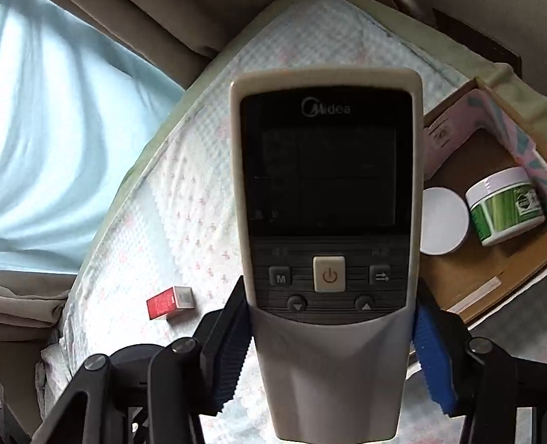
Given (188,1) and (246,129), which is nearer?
(246,129)

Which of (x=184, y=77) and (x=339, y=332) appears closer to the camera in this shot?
(x=339, y=332)

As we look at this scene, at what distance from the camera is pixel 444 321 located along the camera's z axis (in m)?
0.083

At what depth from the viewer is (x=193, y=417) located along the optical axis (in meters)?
0.061

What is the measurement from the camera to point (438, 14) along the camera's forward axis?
0.552 metres

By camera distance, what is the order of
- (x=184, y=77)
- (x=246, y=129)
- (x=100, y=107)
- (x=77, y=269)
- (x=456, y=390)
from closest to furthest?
1. (x=456, y=390)
2. (x=246, y=129)
3. (x=184, y=77)
4. (x=100, y=107)
5. (x=77, y=269)

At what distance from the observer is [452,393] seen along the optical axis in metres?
0.059

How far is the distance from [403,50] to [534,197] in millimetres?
280

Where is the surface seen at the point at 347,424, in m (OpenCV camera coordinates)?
(0.027, 0.086, 0.110)

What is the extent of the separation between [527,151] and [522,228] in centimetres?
7.4

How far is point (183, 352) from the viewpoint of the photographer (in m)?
0.080

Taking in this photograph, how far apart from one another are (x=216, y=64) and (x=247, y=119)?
68.3 cm

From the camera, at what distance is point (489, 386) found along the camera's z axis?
0.053 metres

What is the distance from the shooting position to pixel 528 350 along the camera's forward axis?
0.228 meters

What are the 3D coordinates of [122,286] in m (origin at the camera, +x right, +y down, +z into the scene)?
(-0.398, 0.168, 0.745)

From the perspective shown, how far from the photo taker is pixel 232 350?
90mm

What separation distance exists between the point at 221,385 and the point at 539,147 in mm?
275

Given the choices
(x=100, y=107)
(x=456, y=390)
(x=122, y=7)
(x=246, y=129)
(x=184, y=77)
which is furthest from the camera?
(x=100, y=107)

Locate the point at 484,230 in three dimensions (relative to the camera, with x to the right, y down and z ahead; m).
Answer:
(0.189, 0.010, 0.240)

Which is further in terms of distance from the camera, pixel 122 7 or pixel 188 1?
pixel 188 1

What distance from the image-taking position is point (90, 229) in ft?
3.892

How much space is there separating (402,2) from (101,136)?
100.7 cm

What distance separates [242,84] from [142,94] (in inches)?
38.76
